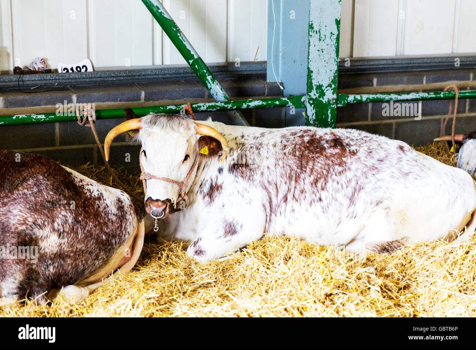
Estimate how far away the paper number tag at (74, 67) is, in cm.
477.7
